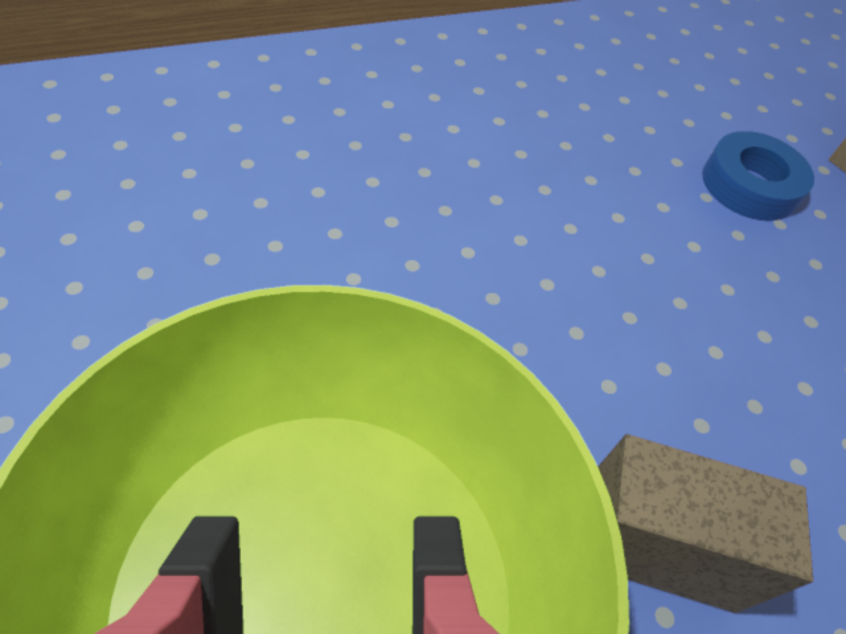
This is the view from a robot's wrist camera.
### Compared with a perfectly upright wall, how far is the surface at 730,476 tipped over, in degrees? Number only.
90

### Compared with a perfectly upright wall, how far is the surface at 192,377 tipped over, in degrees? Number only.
12

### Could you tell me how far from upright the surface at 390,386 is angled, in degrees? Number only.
19

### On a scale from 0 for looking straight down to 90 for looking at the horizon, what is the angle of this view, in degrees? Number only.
36

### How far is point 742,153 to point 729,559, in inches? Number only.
11.4

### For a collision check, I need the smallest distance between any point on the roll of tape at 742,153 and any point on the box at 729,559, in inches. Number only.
8.2

